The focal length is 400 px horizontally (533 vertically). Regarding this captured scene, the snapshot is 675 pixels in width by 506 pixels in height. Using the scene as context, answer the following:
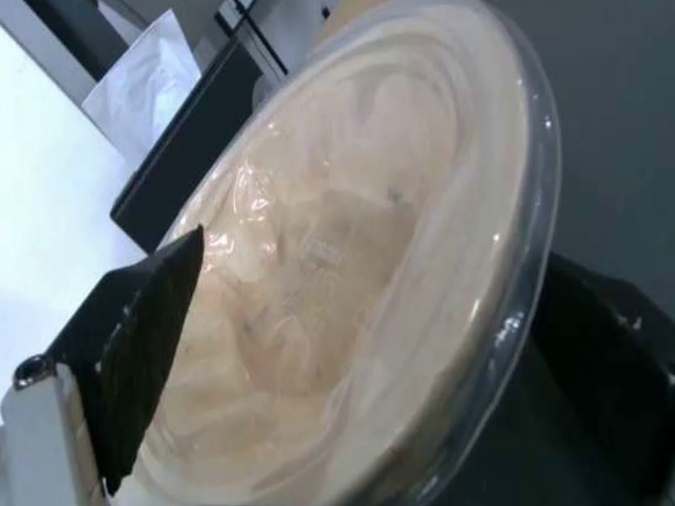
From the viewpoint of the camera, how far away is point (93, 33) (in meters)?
0.601

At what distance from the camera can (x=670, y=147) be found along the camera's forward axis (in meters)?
0.131

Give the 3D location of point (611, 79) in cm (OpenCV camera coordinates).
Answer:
(11.1, -5.3, 16.2)

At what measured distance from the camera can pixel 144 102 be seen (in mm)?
432

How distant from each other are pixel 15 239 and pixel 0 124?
0.354 ft

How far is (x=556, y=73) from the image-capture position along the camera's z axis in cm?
18.6

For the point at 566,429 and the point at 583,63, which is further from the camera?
the point at 583,63

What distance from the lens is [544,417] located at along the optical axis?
0.383 feet

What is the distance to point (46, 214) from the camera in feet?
1.624

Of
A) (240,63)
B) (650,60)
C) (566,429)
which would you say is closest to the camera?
(566,429)

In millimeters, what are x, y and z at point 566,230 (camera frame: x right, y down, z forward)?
(81, -6, 141)

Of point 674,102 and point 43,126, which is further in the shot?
point 43,126

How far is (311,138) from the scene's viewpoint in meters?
0.177

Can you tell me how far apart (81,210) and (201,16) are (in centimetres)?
128.8

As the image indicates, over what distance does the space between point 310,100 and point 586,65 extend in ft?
0.402

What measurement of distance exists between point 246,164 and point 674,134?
169mm

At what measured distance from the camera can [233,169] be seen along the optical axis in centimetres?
19.9

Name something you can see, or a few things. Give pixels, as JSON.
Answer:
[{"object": "bowl", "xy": [358, 268]}]
